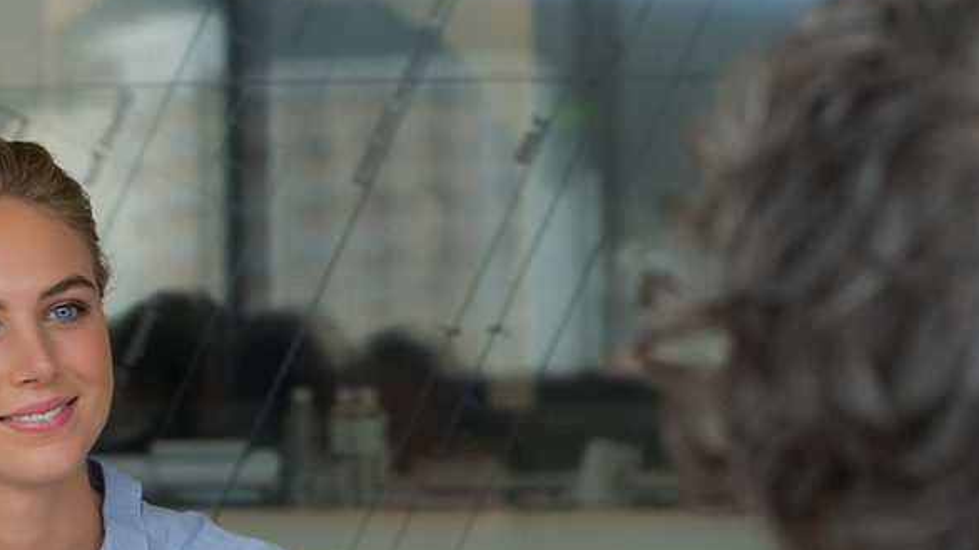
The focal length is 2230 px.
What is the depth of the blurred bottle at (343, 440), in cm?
388.7
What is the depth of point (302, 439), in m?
3.879
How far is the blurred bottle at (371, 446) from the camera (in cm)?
388.5
